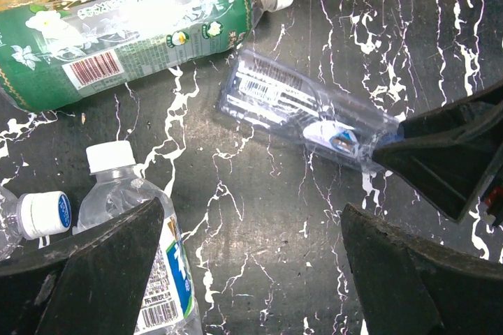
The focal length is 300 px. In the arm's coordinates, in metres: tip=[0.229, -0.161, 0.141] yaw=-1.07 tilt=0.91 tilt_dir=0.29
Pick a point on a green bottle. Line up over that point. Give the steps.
Green bottle: at (59, 50)
Spot straight below the gripper: (217, 192)
Offset right in the picture ~ -0.106 m
Offset up in the picture ~ 0.093 m
Picture right, in the arm's axes = (cos(yaw), sin(yaw)) = (cos(-1.07), sin(-1.07)) = (0.480, -0.877)
Picture up, in the arm's axes = (-sin(yaw), cos(yaw)) = (0.877, 0.480)
Move = offset right * picture right + offset up * picture up = -0.106 * (0.480, -0.877) + 0.093 * (0.877, 0.480) = (0.031, 0.138) m
Goal = tip + move = (0.229, -0.161) + (0.031, 0.138) = (0.260, -0.023) m
Distance to move = sqrt(0.031**2 + 0.138**2) = 0.141 m
Lined up to begin with (within 0.02 m)? 0.141 >= 0.02, so no
